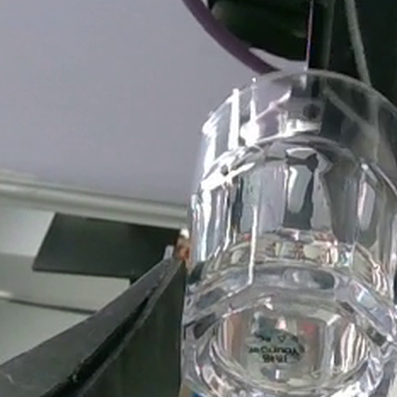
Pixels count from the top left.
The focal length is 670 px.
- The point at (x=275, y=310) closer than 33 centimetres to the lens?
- Yep.
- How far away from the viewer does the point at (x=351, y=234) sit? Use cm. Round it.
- It's roughly 13 centimetres from the lens.
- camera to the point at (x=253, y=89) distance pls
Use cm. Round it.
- The depth is 17 centimetres.
